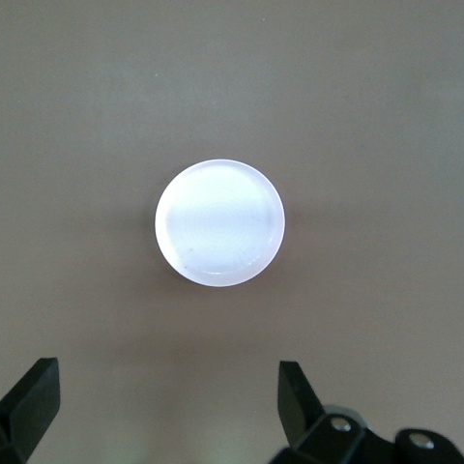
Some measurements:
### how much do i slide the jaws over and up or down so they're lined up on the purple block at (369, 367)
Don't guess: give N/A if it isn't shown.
N/A

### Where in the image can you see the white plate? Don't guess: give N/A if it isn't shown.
(219, 222)

